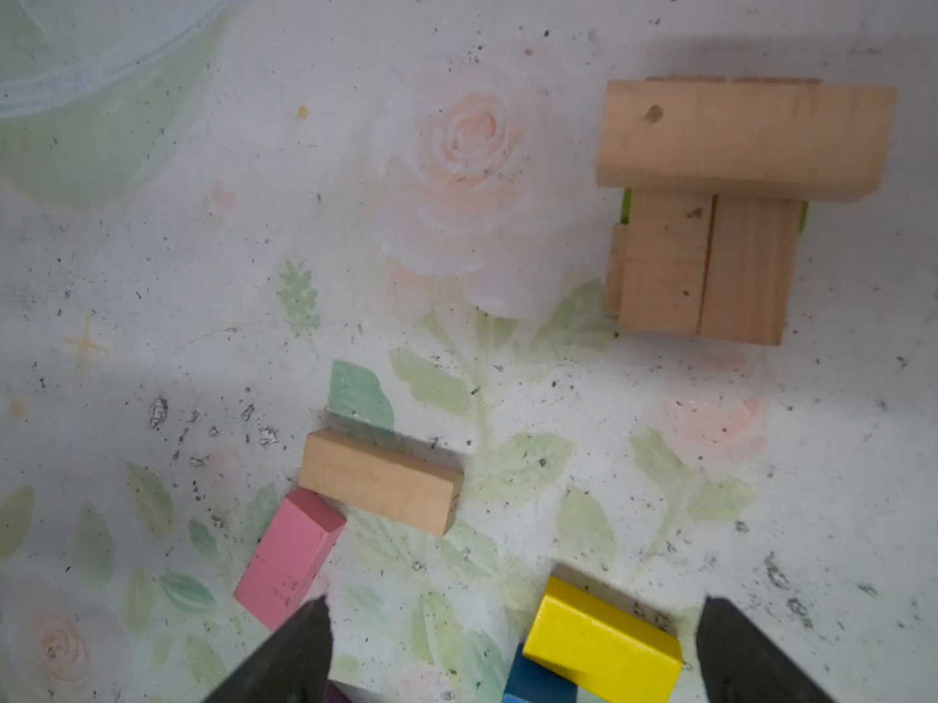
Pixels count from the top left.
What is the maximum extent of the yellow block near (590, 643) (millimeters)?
About 60 millimeters
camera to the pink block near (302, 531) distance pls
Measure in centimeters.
About 20.9 centimeters
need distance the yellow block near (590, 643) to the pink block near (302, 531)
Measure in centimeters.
About 13.9 centimeters
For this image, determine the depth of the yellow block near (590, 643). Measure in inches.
About 7.2 inches
